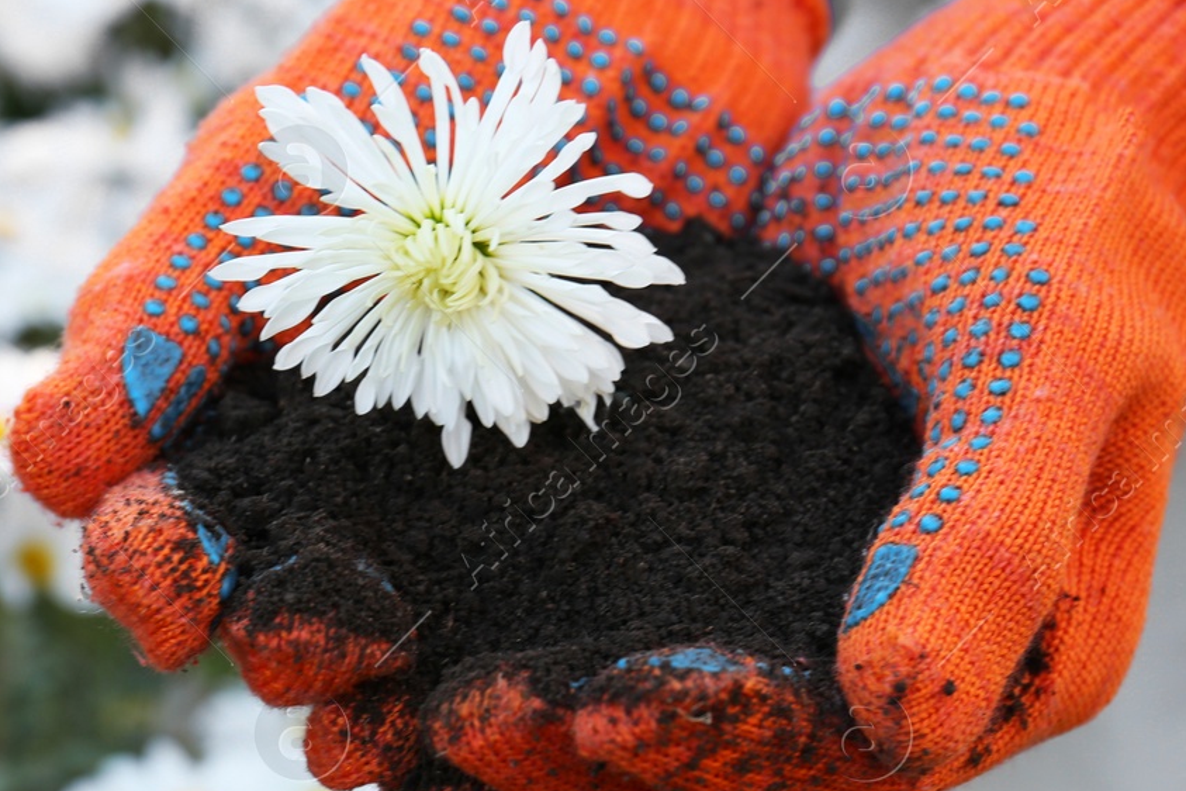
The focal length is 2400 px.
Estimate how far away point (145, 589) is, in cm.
39.8
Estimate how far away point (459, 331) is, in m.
0.426
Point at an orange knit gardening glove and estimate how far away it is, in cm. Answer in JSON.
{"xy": [166, 327], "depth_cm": 42.2}
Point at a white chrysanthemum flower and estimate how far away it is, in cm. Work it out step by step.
Pixel: (452, 251)
Edges: (268, 152), (668, 337)
Span in pixels = √((668 − 268)² + (337 − 152)²) = 441 px
Actual span ≈ 7.8 cm
Depth = focal length × actual span ÷ span in pixels = 2400 × 7.8 ÷ 441 = 42.4 cm
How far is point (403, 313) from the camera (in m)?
0.428
